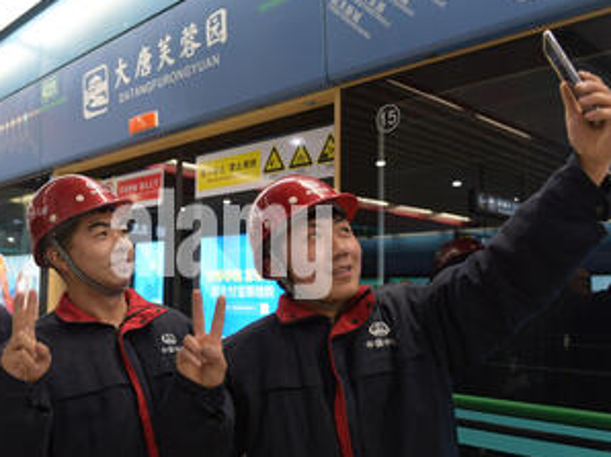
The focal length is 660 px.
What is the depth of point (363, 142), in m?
2.085
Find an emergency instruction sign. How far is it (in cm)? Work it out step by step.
Position in the image: (267, 162)
Endpoints: (197, 179), (335, 146)
Size in pixels = √((335 - 197)² + (179 - 146)²) = 142 px
True size ≈ 56.1 cm
Distance = focal length × true size / size in pixels = 660 × 56.1 / 142 = 260.7 cm
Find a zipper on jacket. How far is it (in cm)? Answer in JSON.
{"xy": [150, 447], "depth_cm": 139.4}
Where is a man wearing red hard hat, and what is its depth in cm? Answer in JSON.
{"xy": [388, 355], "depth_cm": 131.8}
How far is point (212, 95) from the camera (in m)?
2.608
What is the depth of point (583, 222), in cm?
114.5
